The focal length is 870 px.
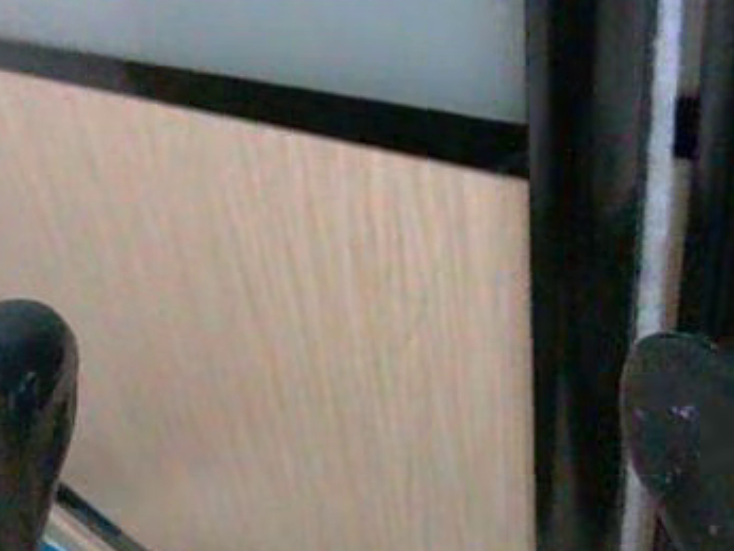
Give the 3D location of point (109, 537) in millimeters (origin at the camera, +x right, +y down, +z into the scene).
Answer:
(-239, 243, 764)

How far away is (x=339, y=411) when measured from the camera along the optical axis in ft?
1.404

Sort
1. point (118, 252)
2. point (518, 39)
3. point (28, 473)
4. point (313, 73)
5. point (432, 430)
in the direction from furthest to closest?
1. point (118, 252)
2. point (432, 430)
3. point (313, 73)
4. point (518, 39)
5. point (28, 473)

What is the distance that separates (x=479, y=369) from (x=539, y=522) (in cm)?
7.6

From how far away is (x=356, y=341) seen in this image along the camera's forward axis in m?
0.388

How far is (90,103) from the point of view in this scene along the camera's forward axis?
1.387ft

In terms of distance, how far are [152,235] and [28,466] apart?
0.379 metres

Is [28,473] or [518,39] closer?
[28,473]

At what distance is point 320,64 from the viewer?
31.9cm

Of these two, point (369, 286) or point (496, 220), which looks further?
point (369, 286)

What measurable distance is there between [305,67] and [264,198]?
0.071m

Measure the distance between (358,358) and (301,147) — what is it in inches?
4.14

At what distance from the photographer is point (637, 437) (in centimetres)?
10.2

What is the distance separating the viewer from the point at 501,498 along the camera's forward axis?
1.256ft

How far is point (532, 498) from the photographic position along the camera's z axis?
0.367m

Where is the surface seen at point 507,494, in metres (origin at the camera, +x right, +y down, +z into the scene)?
(0.062, 0.097, 0.378)

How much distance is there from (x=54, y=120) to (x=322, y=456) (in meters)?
0.234

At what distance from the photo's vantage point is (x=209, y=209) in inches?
15.89

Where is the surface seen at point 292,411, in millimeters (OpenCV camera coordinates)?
(-40, 74, 455)

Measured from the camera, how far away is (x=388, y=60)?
0.297 metres

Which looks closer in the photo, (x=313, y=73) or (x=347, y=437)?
(x=313, y=73)

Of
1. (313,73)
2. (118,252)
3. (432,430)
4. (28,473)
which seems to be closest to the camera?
(28,473)

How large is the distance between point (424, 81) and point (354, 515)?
27.1 centimetres
